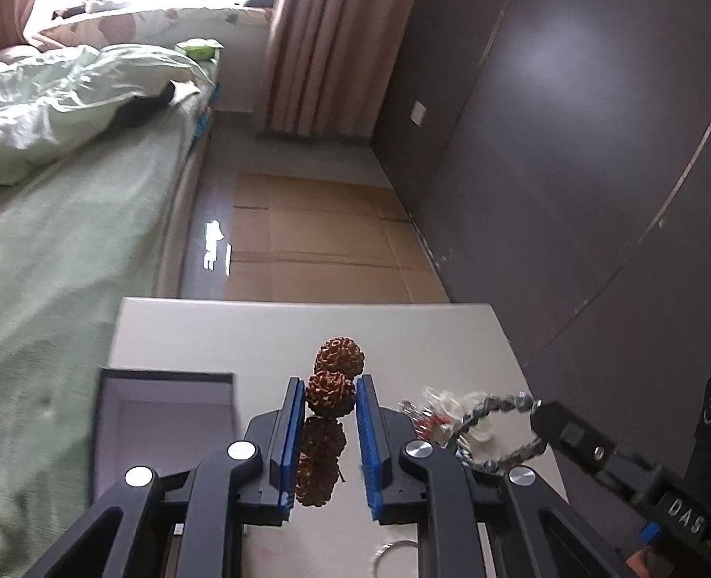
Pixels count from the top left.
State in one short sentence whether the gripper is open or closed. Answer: The gripper is closed on some brown bumpy beads.
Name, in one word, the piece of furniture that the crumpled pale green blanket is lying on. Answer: bed
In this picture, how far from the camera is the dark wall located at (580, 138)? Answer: Approx. 594 mm
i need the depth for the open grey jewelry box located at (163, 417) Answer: Approx. 221 mm
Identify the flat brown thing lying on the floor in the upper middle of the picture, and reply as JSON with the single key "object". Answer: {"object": "cardboard"}
